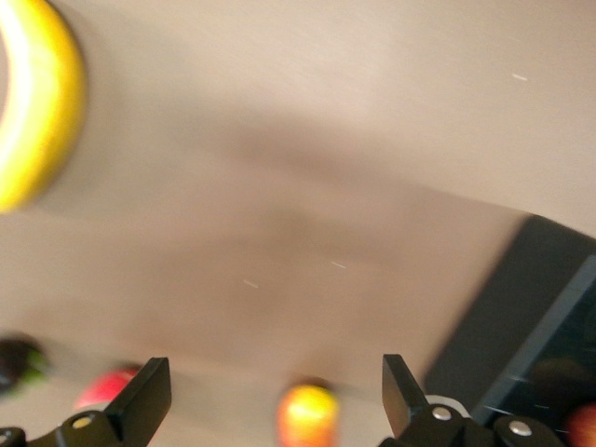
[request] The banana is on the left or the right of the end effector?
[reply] left
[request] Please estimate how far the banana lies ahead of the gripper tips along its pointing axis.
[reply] 12.5 cm
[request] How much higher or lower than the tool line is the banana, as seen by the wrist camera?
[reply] up by 15.2 cm
